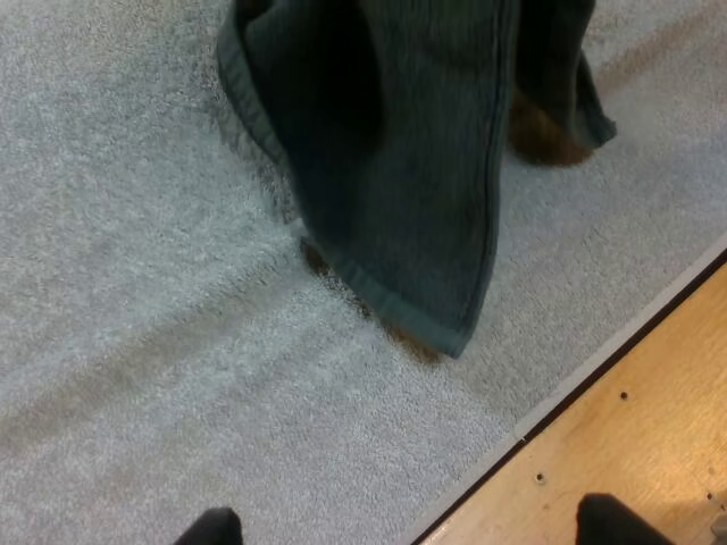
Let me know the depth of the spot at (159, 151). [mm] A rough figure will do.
345
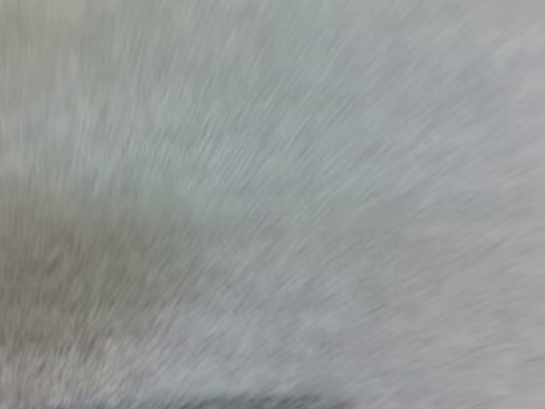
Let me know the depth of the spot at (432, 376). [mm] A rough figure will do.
250
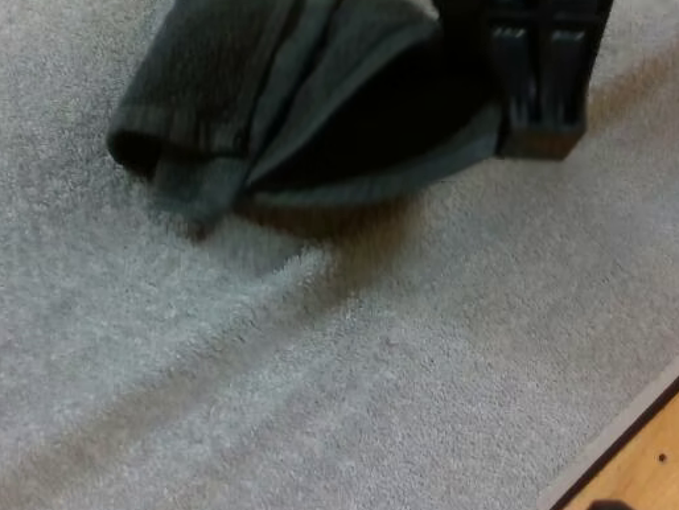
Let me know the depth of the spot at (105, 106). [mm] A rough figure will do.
377
